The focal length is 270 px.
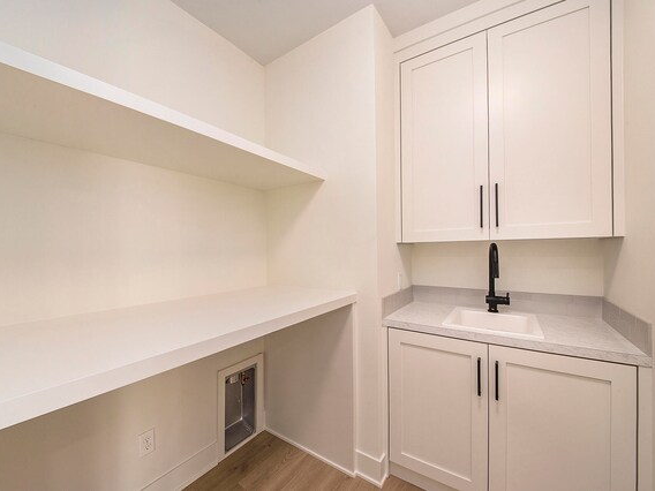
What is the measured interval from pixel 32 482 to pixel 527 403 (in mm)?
1856

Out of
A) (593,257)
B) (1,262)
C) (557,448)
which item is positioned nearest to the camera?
(1,262)

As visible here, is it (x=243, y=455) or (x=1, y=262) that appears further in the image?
(x=243, y=455)

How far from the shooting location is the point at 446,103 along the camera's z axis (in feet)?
4.87

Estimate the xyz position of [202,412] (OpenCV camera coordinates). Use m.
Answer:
(-0.67, 0.89, 1.44)

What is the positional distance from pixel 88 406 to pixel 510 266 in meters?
2.14

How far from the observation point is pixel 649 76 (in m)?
0.94

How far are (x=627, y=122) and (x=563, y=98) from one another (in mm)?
262

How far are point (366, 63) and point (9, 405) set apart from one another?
68.0 inches

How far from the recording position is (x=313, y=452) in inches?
61.9

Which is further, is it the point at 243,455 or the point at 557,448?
the point at 243,455

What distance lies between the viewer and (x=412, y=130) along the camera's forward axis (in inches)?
62.4

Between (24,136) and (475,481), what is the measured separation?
7.31 feet

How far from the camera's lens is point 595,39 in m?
1.16

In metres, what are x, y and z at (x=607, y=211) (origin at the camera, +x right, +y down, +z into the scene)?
(1.20, -0.15, 1.16)

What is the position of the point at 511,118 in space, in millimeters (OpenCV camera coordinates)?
(913, -631, 1338)

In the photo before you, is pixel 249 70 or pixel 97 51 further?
pixel 249 70

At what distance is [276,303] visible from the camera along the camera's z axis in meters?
1.20

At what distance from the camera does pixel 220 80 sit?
159 centimetres

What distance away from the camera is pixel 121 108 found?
765mm

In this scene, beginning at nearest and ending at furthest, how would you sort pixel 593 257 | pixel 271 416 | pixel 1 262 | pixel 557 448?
pixel 1 262 < pixel 557 448 < pixel 593 257 < pixel 271 416

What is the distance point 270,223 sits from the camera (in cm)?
184

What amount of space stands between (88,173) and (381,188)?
1.29m
